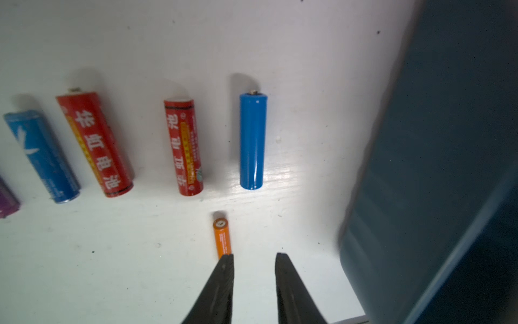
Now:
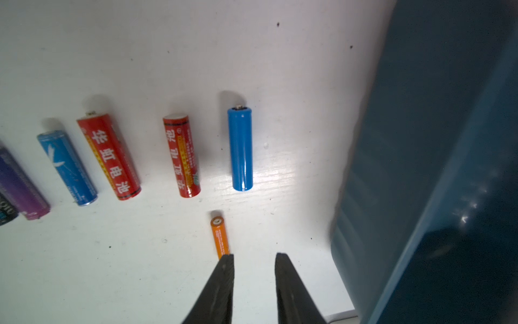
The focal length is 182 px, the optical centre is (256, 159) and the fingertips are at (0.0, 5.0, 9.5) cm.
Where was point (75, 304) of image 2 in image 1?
[49, 318]
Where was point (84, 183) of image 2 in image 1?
[64, 176]
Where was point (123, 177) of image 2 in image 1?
[113, 170]
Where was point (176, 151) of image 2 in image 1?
[178, 140]
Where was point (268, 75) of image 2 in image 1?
[286, 58]
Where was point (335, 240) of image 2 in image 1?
[346, 245]
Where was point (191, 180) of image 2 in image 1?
[194, 176]
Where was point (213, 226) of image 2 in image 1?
[216, 229]
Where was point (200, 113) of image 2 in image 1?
[207, 99]
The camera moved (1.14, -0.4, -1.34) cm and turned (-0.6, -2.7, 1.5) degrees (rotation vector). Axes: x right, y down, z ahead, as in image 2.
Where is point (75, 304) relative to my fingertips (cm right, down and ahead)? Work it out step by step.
In image 1: (49, 318)
Lens distortion: small
Without the rotation = (49, 318) rotated by (0.6, 2.7, -1.5) degrees = (73, 312)
Disparity in y = 312 − 304 = 8 px, too small to triangulate
Estimated depth ≈ 15.7 cm
Right of the camera ≈ -15.8 cm
Down from the camera ≈ 11.8 cm
Offset = (right, down, depth) − fingertips = (-15.8, 11.8, 15.7) − (0.0, 5.0, 9.5) = (-15.8, 6.8, 6.2) cm
Between the fingers? no
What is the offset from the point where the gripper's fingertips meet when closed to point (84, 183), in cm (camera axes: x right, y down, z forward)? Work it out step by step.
In image 1: (64, 176)
Lens distortion: small
Without the rotation = (64, 176) rotated by (0.6, 2.7, -1.5) degrees = (82, 178)
Disparity in y = 178 − 183 = -5 px, too small to triangulate
Estimated depth ≈ 10.8 cm
Right of the camera ≈ -10.3 cm
Down from the camera ≈ 1.3 cm
Offset = (right, down, depth) − fingertips = (-10.3, 1.3, 10.8) − (0.0, 5.0, 9.5) = (-10.3, -3.7, 1.3) cm
Between the fingers? no
